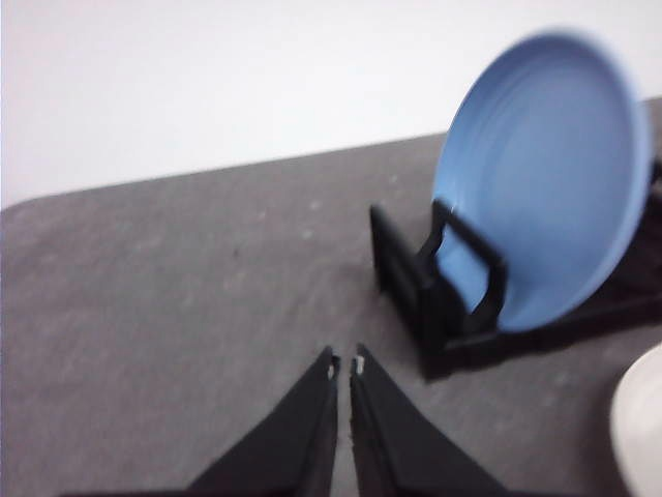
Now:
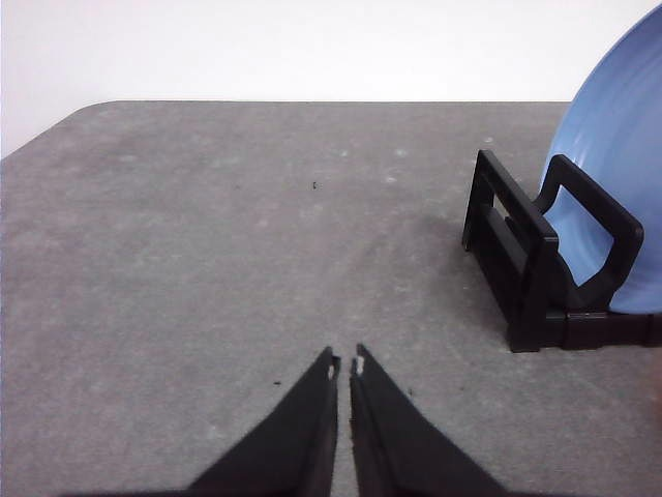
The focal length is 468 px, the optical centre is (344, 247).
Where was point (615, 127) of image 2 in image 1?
[483, 164]
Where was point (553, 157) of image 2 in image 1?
[434, 201]
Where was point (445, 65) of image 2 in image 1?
[345, 115]
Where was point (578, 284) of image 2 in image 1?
[470, 310]
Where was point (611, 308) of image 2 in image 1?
[499, 327]
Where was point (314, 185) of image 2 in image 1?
[236, 253]
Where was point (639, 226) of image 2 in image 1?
[501, 257]
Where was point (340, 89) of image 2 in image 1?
[253, 151]
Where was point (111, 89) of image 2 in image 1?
[24, 188]
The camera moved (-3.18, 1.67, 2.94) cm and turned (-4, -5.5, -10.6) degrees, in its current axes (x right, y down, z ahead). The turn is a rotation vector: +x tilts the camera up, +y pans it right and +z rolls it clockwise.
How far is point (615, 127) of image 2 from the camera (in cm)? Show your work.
Same point in image 1: (483, 164)
Lens distortion: small
Without the rotation = (483, 164) rotated by (4, 5.5, 10.6) degrees = (552, 159)
Shift in x = 552 - 615 = -63 px
Pixels from centre = 552 - 344 = 208 px
Depth = (focal length * move right - pixels from centre * move ahead) / shift = (468 * (-3.18) - 208 * 2.94) / (-63) = (-1488.24 - 611.52) / (-63) = -2099.76 / (-63) = 33.3 cm
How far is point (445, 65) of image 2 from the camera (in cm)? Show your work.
Same point in image 1: (345, 115)
Lens distortion: small
Without the rotation = (345, 115) rotated by (4, 5.5, 10.6) degrees = (419, 85)
Shift in x = 419 - 445 = -26 px
Pixels from centre = 419 - 344 = 75 px
Depth = (focal length * move right - pixels from centre * move ahead) / shift = (468 * (-3.18) - 75 * 2.94) / (-26) = (-1488.24 - 220.5) / (-26) = -1708.74 / (-26) = 65.7 cm
